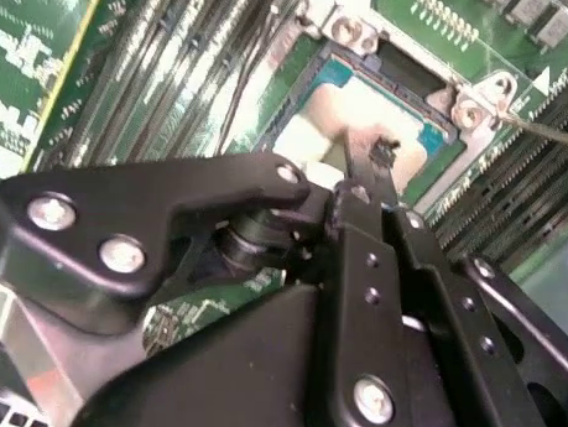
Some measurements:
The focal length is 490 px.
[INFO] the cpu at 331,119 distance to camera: 0.149 m.
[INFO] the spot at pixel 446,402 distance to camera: 0.077 m.
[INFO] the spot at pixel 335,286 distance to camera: 0.081 m.
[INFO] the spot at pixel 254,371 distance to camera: 0.067 m.
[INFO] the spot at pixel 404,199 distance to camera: 0.169 m.
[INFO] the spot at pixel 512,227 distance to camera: 0.172 m.
